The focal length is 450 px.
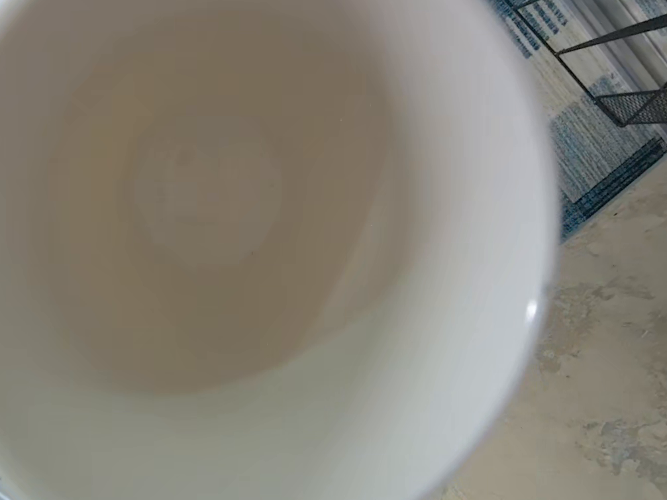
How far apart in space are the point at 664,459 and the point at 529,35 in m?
0.501

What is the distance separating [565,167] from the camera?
721mm

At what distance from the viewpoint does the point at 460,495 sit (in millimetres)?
472

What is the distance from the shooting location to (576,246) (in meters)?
0.633

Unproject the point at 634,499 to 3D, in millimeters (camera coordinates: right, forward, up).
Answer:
(201, 384, -160)

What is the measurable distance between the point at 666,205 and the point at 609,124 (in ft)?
0.580

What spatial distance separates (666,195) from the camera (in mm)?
601

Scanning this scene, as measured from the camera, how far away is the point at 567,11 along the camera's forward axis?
2.193ft

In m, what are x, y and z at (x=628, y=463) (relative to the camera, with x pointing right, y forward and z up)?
(0.210, 0.405, -0.146)

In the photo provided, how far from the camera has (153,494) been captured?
0.064 m

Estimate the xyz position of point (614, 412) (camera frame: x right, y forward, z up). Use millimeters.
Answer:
(221, 441, -122)

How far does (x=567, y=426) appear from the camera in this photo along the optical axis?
0.457 metres

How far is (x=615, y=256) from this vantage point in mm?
578

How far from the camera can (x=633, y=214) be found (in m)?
0.609
